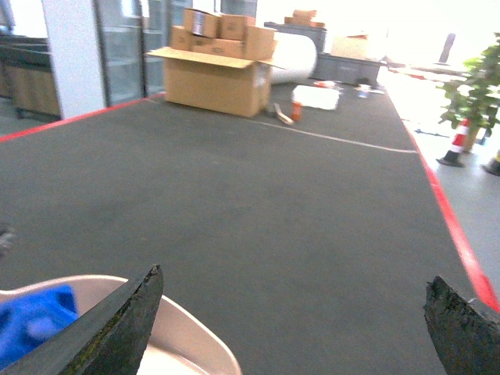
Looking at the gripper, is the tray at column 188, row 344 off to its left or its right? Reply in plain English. Left, judging by the image.
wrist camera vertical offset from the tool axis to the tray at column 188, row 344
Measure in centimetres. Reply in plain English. You need 16.3 centimeters down.
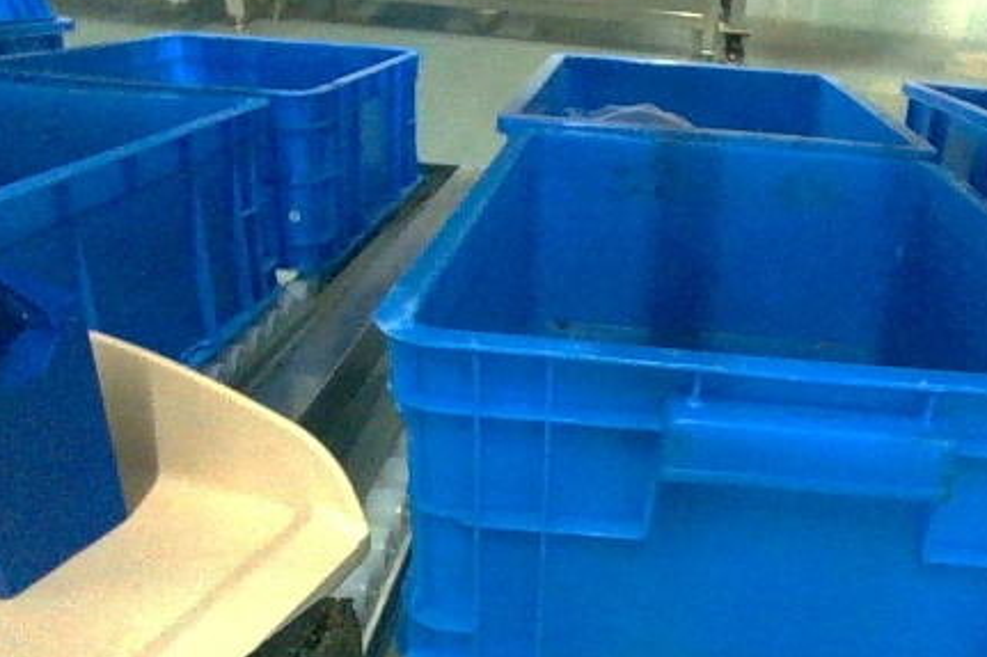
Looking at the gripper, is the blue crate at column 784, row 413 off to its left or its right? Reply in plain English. Right, judging by the image.
